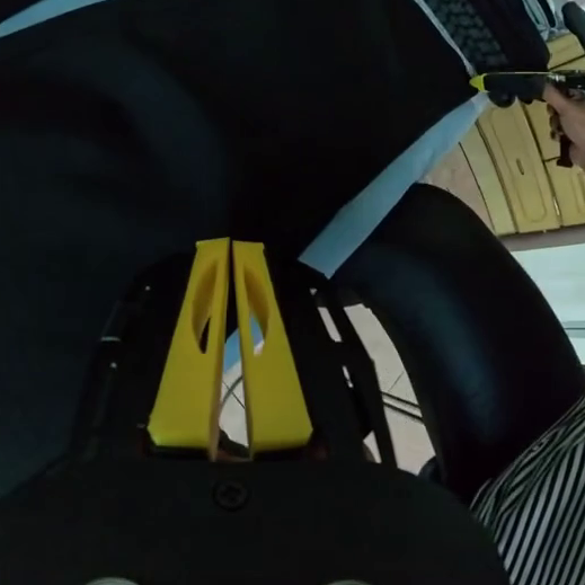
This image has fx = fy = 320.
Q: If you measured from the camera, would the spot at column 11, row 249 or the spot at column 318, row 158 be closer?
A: the spot at column 11, row 249
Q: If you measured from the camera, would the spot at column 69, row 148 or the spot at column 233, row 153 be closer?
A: the spot at column 69, row 148
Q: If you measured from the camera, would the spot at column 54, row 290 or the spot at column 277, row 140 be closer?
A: the spot at column 54, row 290
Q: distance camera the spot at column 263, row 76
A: around 28.2 cm
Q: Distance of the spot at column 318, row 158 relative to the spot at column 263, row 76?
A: around 10.6 cm
